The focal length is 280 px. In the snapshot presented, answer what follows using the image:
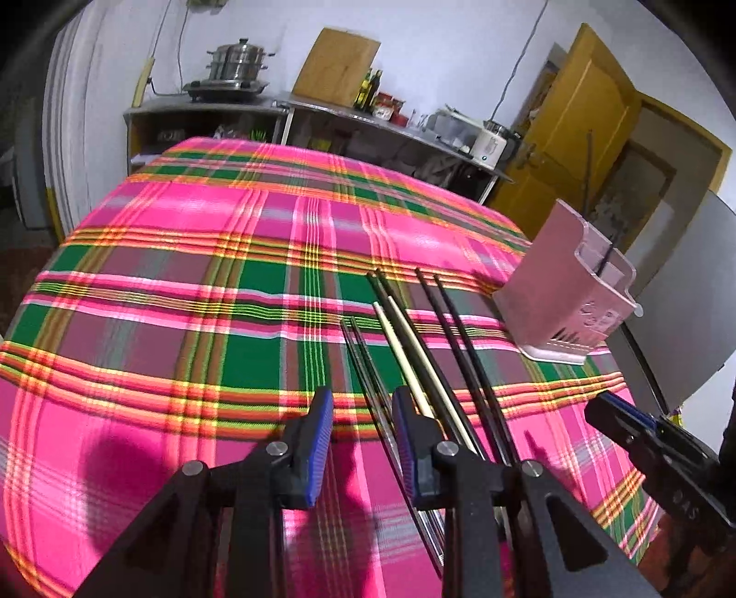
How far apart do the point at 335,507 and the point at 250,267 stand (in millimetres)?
180

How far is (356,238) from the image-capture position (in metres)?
0.284

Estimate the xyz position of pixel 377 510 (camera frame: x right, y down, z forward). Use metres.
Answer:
(0.007, 0.100, 0.126)

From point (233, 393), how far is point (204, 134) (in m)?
1.313

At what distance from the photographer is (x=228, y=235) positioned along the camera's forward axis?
22.4 centimetres

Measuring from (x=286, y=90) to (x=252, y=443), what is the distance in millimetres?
1640

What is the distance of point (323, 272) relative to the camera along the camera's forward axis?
0.765 feet

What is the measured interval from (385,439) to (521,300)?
0.213m

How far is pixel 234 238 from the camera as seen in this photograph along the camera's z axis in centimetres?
22.4

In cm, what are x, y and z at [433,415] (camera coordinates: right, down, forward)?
(4.6, 6.2, 17.8)

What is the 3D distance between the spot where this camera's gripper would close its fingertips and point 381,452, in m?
0.045

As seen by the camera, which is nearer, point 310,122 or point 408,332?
point 408,332

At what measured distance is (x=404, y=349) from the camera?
20.8 cm

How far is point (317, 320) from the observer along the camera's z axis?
0.647ft

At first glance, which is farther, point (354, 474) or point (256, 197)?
point (256, 197)

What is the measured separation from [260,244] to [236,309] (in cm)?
7.9

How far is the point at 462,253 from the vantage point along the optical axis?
1.147 feet

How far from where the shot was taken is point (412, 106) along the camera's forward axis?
123.1cm

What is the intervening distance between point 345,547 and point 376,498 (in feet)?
0.108

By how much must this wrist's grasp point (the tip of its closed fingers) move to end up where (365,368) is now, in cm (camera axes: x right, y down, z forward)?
(0.1, -0.4, 5.4)

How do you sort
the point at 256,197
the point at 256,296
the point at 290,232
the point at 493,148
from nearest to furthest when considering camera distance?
the point at 256,296 → the point at 290,232 → the point at 256,197 → the point at 493,148

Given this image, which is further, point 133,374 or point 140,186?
point 140,186

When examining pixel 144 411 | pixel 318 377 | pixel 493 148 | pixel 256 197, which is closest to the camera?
pixel 144 411

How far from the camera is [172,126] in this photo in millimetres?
821

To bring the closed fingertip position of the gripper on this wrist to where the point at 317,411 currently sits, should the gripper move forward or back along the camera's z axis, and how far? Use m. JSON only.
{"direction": "back", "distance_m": 0.025}

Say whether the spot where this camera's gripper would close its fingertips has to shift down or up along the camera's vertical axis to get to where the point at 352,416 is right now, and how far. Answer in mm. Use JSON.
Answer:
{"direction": "down", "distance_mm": 20}

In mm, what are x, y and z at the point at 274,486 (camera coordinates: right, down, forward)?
(-25, 46, 66)
